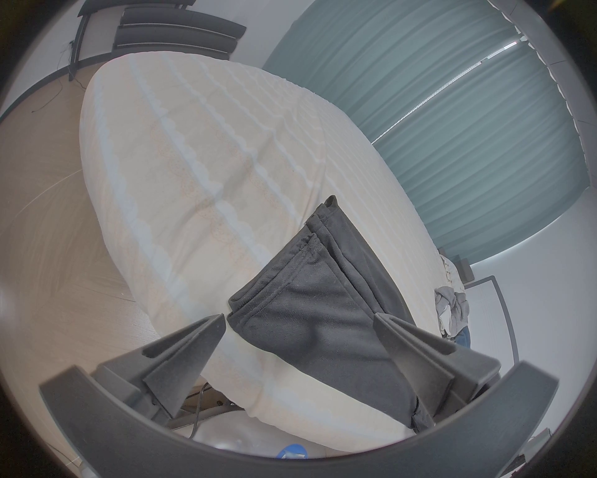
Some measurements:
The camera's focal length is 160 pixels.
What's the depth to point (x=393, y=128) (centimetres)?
116.0 cm
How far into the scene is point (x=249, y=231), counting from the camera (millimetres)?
155 mm
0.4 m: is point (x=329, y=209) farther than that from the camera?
No
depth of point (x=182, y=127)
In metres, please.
0.143 m
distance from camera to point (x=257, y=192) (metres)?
0.182 m
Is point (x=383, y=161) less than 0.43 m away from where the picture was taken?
No
